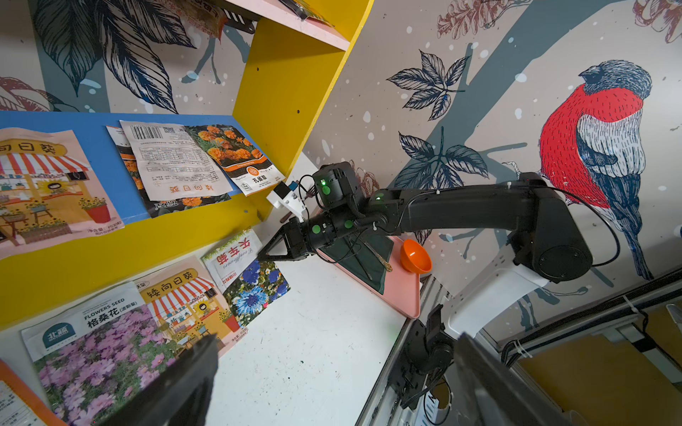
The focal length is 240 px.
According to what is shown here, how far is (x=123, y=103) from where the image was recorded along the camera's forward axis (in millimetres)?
526

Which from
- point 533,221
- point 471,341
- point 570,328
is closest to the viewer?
point 471,341

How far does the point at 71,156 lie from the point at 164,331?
255 millimetres

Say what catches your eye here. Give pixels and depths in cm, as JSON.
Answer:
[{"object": "tray", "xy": [402, 295], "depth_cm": 67.7}]

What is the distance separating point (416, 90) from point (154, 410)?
2.623 ft

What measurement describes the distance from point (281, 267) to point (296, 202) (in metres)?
0.159

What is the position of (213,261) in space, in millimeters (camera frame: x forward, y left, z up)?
(464, 239, -97)

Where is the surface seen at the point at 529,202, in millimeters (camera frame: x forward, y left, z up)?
(299, -241, 7)

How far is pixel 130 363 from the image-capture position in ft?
1.029

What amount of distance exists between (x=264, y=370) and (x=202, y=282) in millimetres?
180

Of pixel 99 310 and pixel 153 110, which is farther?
pixel 153 110

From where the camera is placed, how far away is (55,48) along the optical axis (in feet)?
1.330

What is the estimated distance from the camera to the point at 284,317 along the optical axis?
18.50 inches

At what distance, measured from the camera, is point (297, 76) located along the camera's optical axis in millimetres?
430

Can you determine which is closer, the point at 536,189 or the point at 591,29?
the point at 536,189

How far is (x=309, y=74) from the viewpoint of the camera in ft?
1.360

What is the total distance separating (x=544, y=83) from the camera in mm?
556

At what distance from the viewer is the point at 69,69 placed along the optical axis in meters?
0.432
